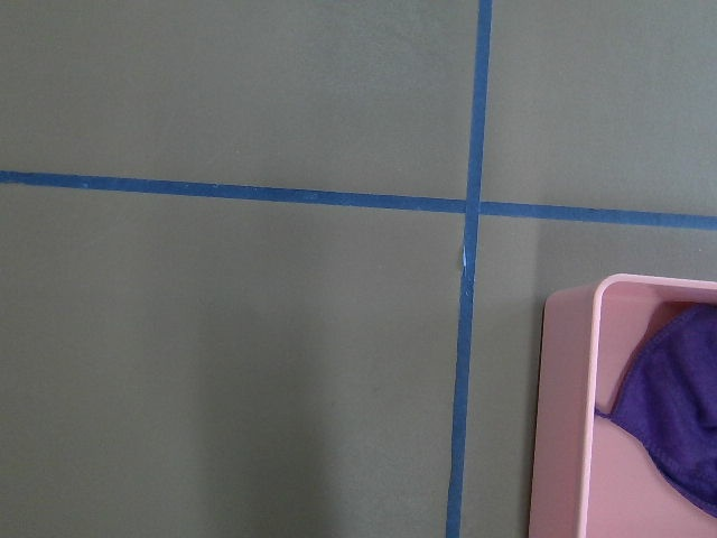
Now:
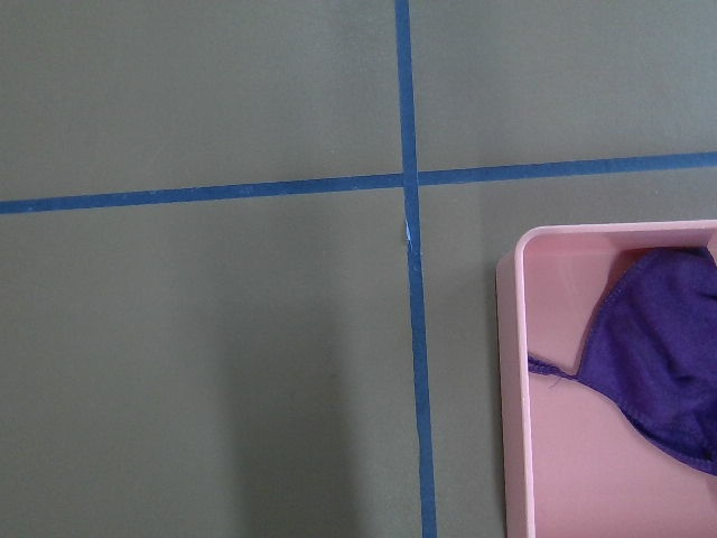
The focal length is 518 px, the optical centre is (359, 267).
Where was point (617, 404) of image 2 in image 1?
[646, 446]
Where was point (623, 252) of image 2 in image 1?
[664, 303]
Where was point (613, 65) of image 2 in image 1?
[674, 125]
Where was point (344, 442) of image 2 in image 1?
[378, 456]
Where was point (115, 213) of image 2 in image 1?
[175, 202]
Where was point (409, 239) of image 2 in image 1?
[464, 264]
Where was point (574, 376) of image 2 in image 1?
[607, 414]
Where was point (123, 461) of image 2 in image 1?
[152, 453]
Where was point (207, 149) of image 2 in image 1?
[276, 152]
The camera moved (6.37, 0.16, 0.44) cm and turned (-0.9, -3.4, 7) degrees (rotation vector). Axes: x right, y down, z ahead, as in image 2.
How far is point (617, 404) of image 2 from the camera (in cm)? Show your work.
Same point in image 1: (646, 446)
Lens distortion: small
Without the rotation = (646, 446) rotated by (0.9, 3.4, -7) degrees = (706, 404)
Parallax in x = 706 - 617 = 89 px
Pixels from centre = 706 - 359 = 347 px
Depth = (focal length × move right - pixels from centre × move ahead) / parallax = (518 × 6.37 - 347 × 0.44) / 89 = (3299.66 - 152.68) / 89 = 3146.98 / 89 = 35.4 cm
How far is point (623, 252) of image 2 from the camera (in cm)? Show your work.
Same point in image 1: (664, 303)
Lens distortion: small
Without the rotation = (664, 303) rotated by (0.9, 3.4, -7) degrees = (708, 255)
Parallax in x = 708 - 623 = 85 px
Pixels from centre = 708 - 359 = 349 px
Depth = (focal length × move right - pixels from centre × move ahead) / parallax = (518 × 6.37 - 349 × 0.44) / 85 = (3299.66 - 153.56) / 85 = 3146.1 / 85 = 37.0 cm
